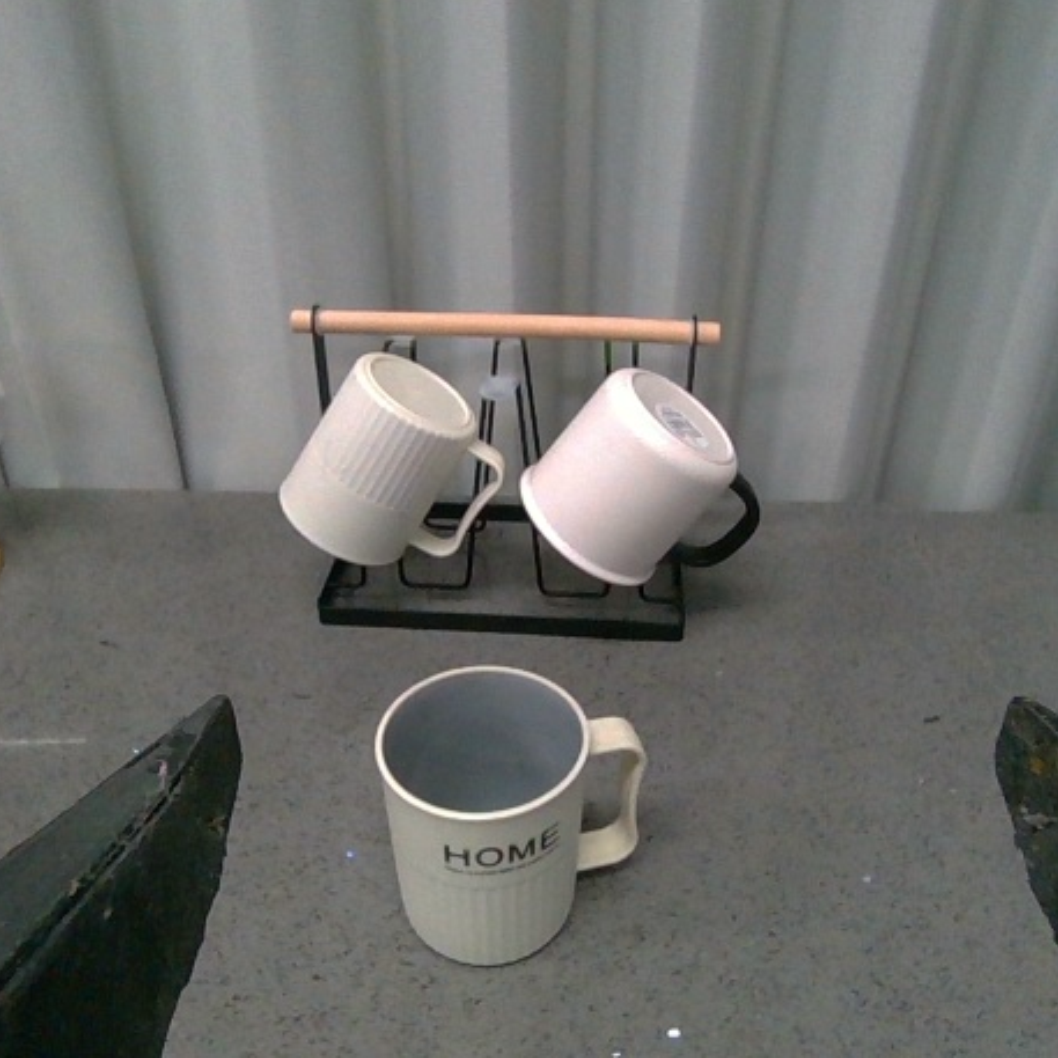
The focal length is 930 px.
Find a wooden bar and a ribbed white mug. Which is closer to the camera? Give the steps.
Wooden bar: at (380, 322), depth ≈ 54.9 cm
Ribbed white mug: at (485, 746), depth ≈ 41.7 cm
Compare the depths: 41.7 < 54.9
Closer: ribbed white mug
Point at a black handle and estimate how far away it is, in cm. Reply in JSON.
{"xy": [691, 554], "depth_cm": 54.4}
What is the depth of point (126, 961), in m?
0.076
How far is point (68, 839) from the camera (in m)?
0.074
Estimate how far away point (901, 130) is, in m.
0.570
